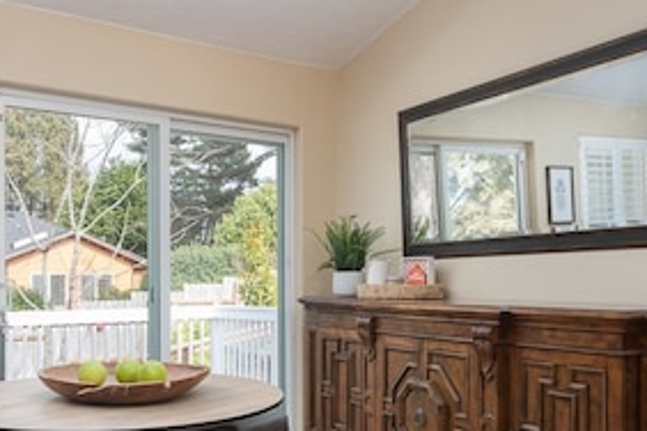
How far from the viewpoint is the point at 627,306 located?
2.78 meters

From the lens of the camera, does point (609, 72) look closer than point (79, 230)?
Yes

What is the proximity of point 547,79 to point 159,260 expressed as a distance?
2135mm

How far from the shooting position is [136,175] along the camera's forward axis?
377 cm

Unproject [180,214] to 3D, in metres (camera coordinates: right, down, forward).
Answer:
(-0.82, 0.00, 3.91)

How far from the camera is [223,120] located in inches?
160

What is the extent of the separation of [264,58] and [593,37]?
1881mm

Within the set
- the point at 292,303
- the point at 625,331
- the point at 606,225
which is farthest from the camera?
the point at 292,303

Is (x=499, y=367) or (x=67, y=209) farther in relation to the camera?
(x=67, y=209)

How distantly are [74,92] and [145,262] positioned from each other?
3.10 ft

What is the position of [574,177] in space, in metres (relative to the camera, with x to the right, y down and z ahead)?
(1.04, -0.14, 3.02)

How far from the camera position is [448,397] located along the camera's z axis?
111 inches

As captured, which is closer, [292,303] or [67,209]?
[67,209]

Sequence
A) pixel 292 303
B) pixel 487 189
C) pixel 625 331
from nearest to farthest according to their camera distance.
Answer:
1. pixel 625 331
2. pixel 487 189
3. pixel 292 303

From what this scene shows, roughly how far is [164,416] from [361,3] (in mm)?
2762

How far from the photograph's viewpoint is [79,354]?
350 centimetres

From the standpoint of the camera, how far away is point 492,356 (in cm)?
262

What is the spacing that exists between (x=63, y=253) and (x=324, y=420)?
5.35 feet

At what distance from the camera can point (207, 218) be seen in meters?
4.02

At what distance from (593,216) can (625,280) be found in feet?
0.98

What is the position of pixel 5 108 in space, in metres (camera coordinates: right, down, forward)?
(-1.57, -0.52, 3.40)

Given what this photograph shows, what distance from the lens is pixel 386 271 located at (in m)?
3.84

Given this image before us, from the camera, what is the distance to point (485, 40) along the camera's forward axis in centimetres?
350
